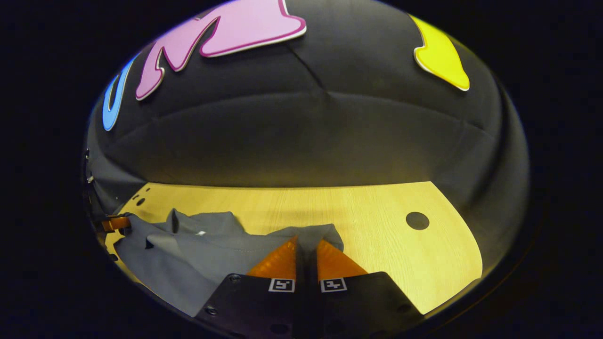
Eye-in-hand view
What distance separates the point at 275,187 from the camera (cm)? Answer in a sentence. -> From the viewpoint of this photo, the point at 275,187 is 36.4 centimetres away.
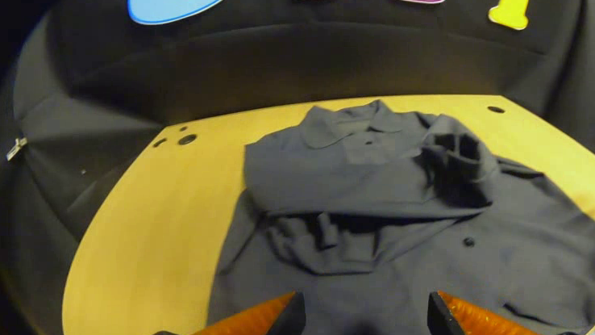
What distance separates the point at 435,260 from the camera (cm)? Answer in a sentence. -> From the viewpoint of this photo, the point at 435,260 is 21.5 centimetres away.
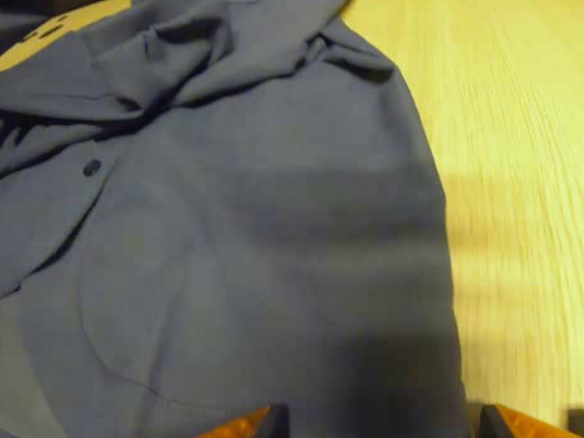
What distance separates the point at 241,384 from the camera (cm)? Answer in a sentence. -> From the viewpoint of this photo, the point at 241,384 is 15.3 centimetres away.
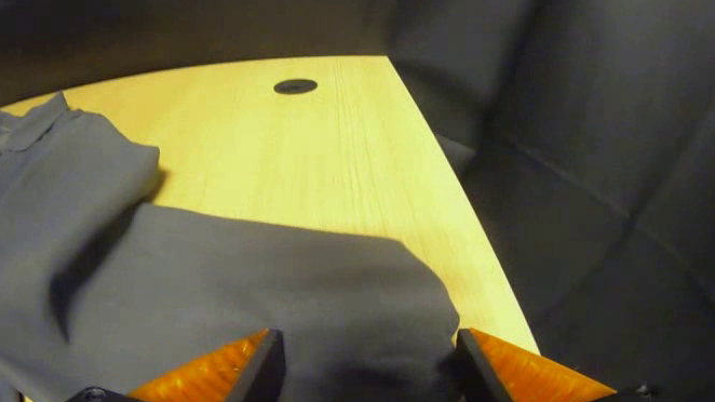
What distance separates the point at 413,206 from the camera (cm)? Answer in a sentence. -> From the viewpoint of this photo, the point at 413,206 is 24.1 centimetres away.
